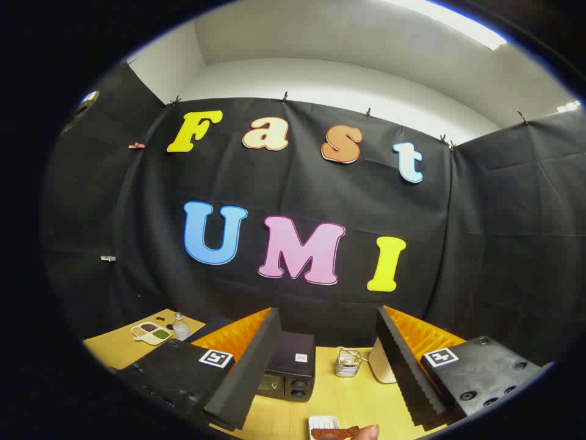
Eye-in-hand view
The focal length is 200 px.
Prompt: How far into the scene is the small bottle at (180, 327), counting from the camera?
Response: 48.9 cm

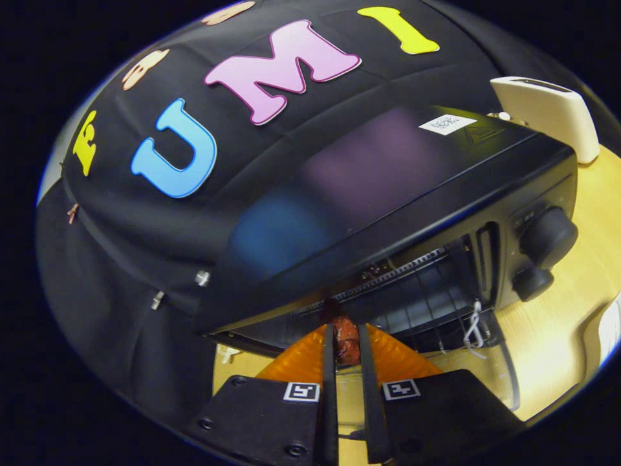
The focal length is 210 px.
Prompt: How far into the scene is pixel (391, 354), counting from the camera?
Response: 8.7 cm

